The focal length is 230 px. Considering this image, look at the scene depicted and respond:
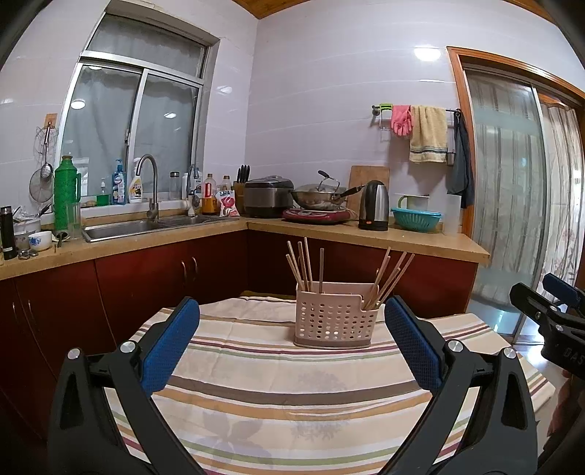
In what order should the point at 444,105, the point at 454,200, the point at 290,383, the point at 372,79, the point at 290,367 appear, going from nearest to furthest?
the point at 290,383
the point at 290,367
the point at 454,200
the point at 444,105
the point at 372,79

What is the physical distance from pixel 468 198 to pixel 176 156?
77.05 inches

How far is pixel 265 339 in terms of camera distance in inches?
19.59

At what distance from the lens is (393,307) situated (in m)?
0.105

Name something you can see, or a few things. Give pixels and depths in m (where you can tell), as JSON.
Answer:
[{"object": "sink", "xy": [124, 228]}, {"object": "striped cloth", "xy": [274, 395], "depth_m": 0.328}, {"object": "pink perforated utensil holder", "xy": [334, 321], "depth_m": 0.454}, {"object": "L-shaped kitchen counter", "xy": [366, 234], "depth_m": 0.915}]

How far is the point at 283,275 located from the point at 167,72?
1.631m

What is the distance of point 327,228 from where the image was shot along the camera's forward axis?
1.000m

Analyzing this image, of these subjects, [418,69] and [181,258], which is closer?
[181,258]

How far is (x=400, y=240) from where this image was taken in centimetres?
79.4

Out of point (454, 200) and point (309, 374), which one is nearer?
point (309, 374)

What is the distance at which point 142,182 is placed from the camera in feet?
3.794

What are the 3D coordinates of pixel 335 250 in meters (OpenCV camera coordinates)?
(0.179, 0.062, 0.927)

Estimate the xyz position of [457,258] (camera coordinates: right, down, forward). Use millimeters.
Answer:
(605, 84, 662)

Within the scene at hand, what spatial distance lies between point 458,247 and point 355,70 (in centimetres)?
136.2

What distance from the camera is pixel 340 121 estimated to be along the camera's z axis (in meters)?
1.391

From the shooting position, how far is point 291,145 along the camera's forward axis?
1613mm

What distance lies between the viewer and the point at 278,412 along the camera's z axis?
0.288m

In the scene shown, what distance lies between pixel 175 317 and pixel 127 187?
143.2 cm
